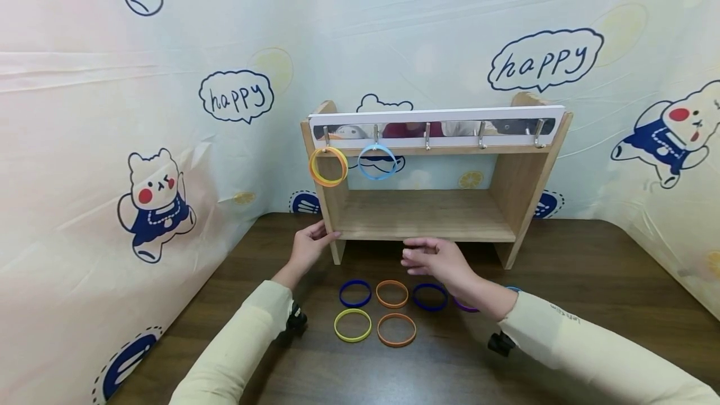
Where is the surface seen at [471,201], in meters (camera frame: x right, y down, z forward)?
(0.251, 0.000, 0.655)

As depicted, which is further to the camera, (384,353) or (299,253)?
(299,253)

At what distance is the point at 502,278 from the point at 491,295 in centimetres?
25.1

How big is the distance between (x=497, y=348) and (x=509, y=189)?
1.104 ft

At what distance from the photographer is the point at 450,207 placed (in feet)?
2.079

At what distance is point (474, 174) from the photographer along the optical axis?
67.8cm

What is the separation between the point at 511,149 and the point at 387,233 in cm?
29.0

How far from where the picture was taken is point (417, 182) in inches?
27.71

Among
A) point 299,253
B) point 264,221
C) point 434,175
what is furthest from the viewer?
point 264,221

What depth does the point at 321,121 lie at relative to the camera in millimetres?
414

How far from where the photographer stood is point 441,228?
1.872 feet

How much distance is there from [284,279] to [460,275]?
0.299 meters

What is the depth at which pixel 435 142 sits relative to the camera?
415mm

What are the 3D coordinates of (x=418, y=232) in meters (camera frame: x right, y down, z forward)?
(0.103, 0.072, 0.564)

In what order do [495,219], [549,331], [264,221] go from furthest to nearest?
1. [264,221]
2. [495,219]
3. [549,331]

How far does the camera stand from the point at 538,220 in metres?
0.747

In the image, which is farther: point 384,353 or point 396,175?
point 396,175

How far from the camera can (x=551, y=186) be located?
67.5cm

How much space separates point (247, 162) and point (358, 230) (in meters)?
0.342

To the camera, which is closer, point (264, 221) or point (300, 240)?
point (300, 240)

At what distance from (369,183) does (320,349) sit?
435 millimetres

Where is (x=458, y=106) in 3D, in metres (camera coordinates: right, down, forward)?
(0.192, -0.231, 0.575)

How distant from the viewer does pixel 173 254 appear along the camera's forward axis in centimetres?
52.8
